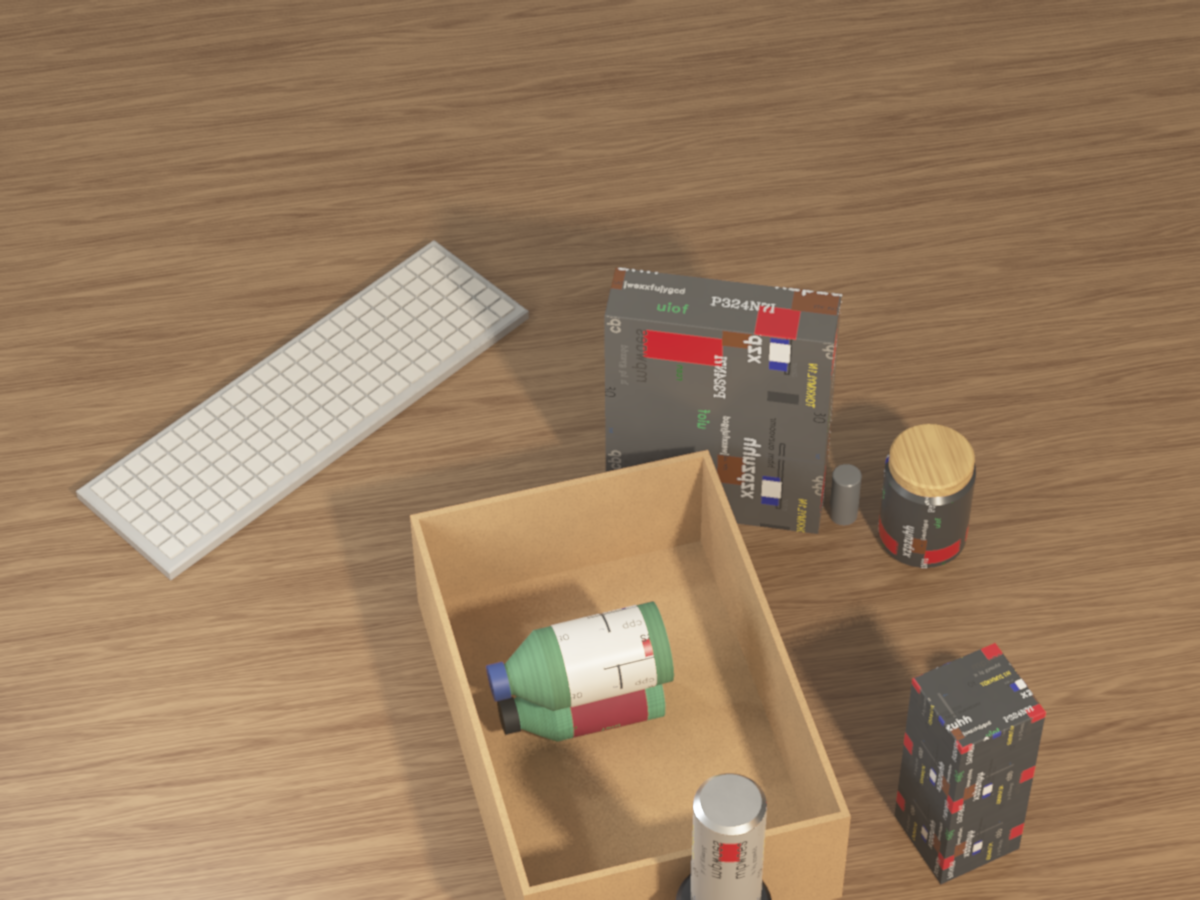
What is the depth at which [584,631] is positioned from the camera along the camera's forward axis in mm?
2343

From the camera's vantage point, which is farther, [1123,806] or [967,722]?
[1123,806]

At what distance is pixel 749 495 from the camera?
2.543m

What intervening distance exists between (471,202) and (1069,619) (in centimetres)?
73.2

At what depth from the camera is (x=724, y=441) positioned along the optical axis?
8.177 ft

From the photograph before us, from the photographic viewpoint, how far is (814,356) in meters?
2.389

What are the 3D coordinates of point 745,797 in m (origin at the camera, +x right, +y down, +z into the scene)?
(0.105, 0.252, 2.108)

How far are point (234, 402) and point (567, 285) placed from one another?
0.341 m

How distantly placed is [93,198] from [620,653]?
32.50 inches

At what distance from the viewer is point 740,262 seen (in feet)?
9.118

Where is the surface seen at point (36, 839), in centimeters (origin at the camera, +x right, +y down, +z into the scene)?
(-46.0, 31.8, 237.5)

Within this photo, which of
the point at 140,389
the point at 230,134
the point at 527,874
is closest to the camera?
the point at 527,874

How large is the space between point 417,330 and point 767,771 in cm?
57.0

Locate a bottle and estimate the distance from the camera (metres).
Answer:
(587, 659), 2.332 metres

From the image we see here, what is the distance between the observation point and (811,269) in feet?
9.097

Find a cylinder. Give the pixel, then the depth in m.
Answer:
(845, 494), 2.541 m

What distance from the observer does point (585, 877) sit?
220.9 centimetres

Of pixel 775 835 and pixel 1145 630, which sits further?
pixel 1145 630

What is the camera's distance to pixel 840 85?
2934mm
